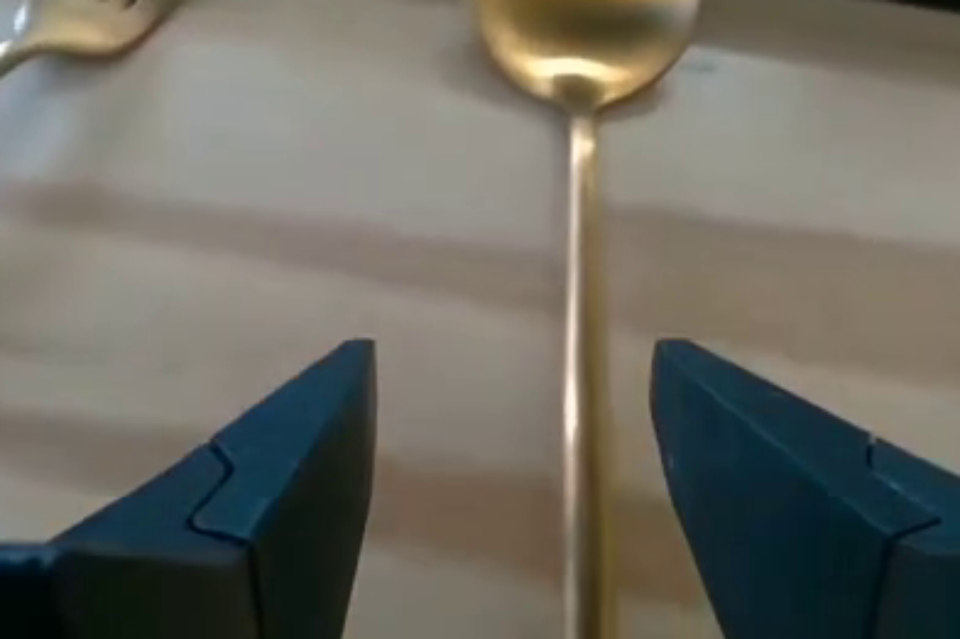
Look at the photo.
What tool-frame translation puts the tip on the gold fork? left 9cm, then up 4cm, then forward 9cm
